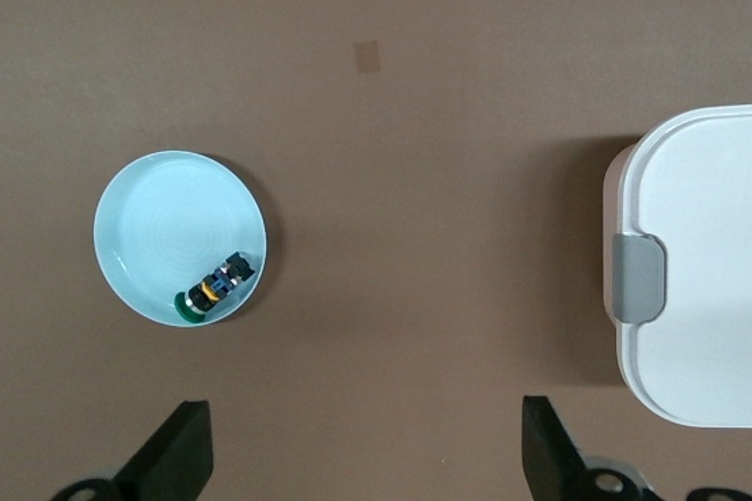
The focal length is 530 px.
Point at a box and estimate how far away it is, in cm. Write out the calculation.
Pixel: (724, 270)
Edges: (718, 107), (718, 427)
Size in the image = 427 − 107 = 320 px
Actual size ≈ 23.2 cm
Distance from the camera = focal length × actual size ÷ size in the image = 530 × 23.2 ÷ 320 = 38.4 cm
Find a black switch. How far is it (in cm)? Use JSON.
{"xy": [213, 287], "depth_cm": 52.2}
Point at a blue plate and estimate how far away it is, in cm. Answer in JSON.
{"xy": [155, 230], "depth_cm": 55.9}
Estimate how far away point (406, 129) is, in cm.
52.5
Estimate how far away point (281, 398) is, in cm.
57.4
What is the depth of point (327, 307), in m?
0.556
